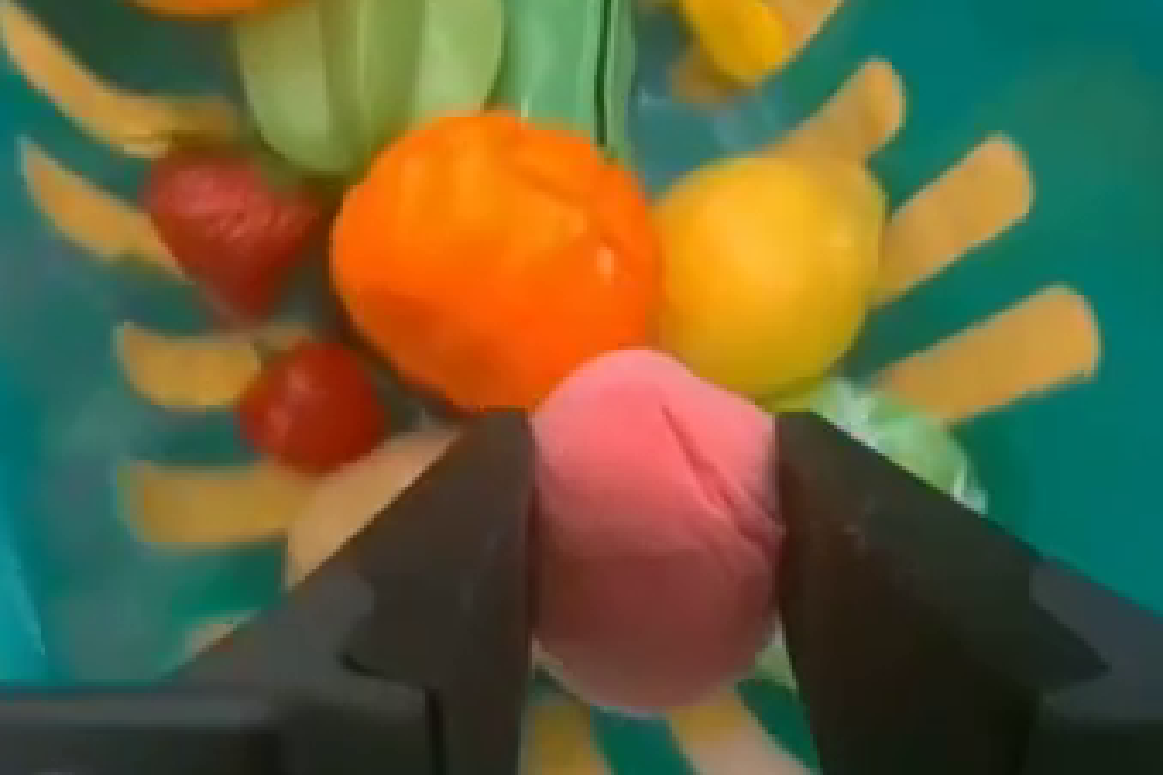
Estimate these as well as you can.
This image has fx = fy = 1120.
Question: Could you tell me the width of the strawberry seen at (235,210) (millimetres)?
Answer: ~30 millimetres.

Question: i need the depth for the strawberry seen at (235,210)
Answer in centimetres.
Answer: ~20.2 centimetres.

